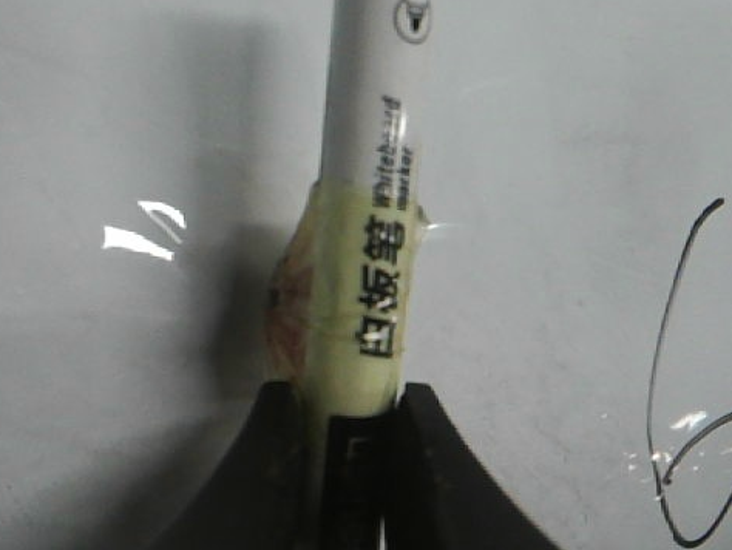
Taking depth into account, the spot at <277, 238> and the spot at <331, 535> are 2.4 in apart.
The distance from the camera to the spot at <436, 329> is 6.6 in.
From where the picture was taken, the spot at <703, 155> is about 8.2 in away.
Between the spot at <150, 436> and the spot at <152, 549>, the more distant from the lens is the spot at <150, 436>.
The estimated depth of the spot at <244, 295> from the camera is 5.6 in.
Comparing how far the spot at <277, 238> and the spot at <331, 535> are from the camera, the nearer is the spot at <331, 535>.
Taking depth into account, the spot at <152, 549> and the spot at <703, 155> are 7.3 in apart.
